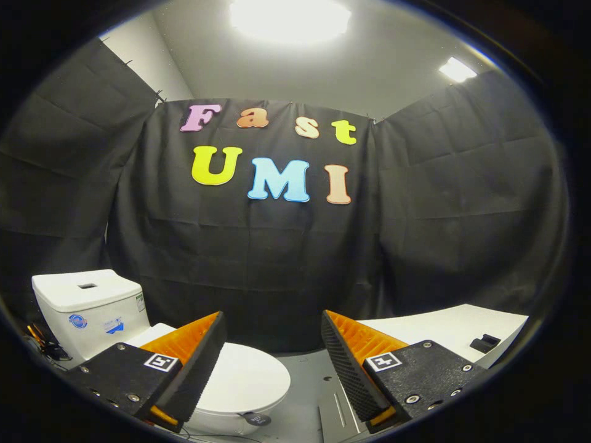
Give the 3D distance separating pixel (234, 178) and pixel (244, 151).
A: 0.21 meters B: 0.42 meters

A

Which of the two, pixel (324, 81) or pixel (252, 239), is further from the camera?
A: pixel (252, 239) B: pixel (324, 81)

B

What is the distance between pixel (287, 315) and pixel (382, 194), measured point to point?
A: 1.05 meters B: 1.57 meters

A

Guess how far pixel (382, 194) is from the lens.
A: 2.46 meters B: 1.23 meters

B

